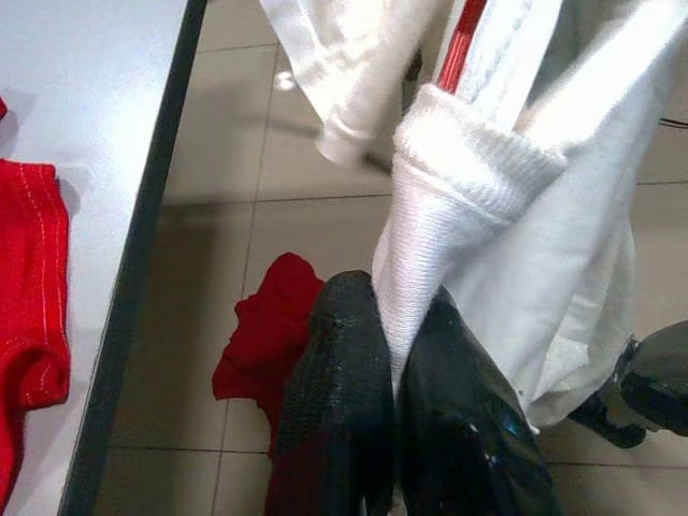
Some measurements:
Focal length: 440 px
If you stretched a string from point (22, 135) straight to point (162, 22), how long would it be?
Options: 214 millimeters | 918 millimeters | 443 millimeters | 103 millimeters

103 millimeters

Is point (52, 47) less than 500 millimeters out from the lens?
Options: Yes | No

Yes

Camera distance of point (62, 168)?
Options: 219 millimeters | 129 millimeters | 371 millimeters | 76 millimeters

219 millimeters

Taking 500 millimeters as the threshold, is point (162, 22) beyond it from the camera?
Options: Yes | No

No

Between point (462, 81) and point (22, 135), which is nearer the lens?
Options: point (22, 135) | point (462, 81)

point (462, 81)

Estimate the camera's range to point (568, 120).
Options: 70 millimeters | 50 millimeters

70 millimeters

So how far away from us is point (80, 425) in this picture?
Options: 85 millimeters | 25 millimeters | 157 millimeters | 46 millimeters

157 millimeters

